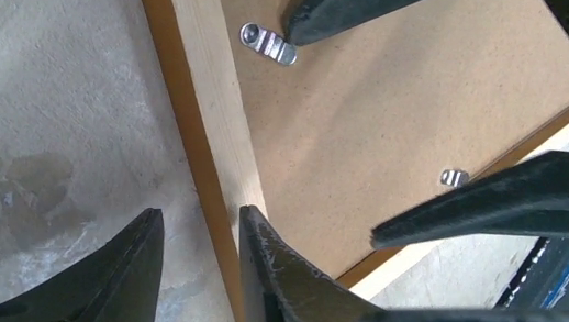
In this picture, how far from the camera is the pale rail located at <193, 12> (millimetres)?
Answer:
Roughly 121 mm.
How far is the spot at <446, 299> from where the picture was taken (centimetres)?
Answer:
It's roughly 32 cm from the lens.
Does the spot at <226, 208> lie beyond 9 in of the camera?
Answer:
No
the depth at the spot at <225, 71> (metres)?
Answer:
It's roughly 0.13 m from the lens.
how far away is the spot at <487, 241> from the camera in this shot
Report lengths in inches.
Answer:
It's about 13 in away.
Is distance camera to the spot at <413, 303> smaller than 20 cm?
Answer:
No
